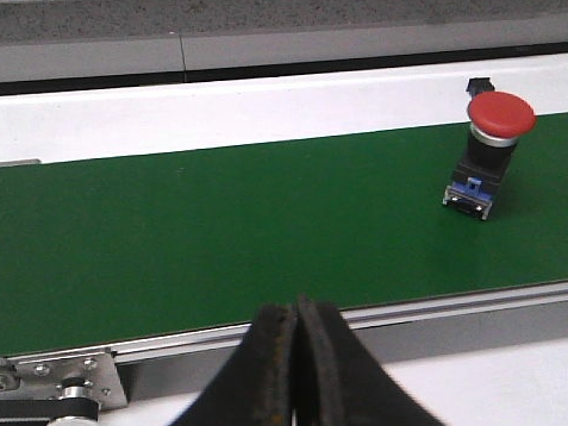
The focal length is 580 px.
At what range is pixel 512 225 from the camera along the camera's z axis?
1.219 ft

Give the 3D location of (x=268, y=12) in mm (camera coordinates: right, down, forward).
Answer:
(-14, -185, 539)

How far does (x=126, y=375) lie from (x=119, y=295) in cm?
5.6

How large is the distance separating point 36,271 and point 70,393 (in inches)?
2.91

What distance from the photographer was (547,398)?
1.210 feet

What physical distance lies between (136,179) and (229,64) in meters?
0.233

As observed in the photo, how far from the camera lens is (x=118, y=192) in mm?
390

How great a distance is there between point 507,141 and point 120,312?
234mm

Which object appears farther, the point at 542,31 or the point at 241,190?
the point at 542,31

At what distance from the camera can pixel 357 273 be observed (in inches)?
13.65

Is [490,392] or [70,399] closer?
[70,399]

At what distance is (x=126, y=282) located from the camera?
13.45 inches

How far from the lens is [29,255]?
355 millimetres

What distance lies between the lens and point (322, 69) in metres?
0.605

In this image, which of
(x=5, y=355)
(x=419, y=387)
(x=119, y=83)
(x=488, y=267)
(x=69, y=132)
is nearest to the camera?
(x=5, y=355)

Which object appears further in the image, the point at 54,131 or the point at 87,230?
the point at 54,131

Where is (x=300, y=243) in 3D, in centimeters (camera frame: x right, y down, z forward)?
(1.0, 1.9, 36.2)

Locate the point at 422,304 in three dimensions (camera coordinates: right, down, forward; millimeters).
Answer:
(80, 52, 336)

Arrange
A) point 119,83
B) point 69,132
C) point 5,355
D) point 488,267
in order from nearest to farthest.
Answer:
point 5,355 → point 488,267 → point 69,132 → point 119,83

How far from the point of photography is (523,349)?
0.392 meters

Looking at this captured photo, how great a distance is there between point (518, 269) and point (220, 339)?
0.592ft

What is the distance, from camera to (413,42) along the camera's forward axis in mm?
596

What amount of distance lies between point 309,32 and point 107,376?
1.237 ft
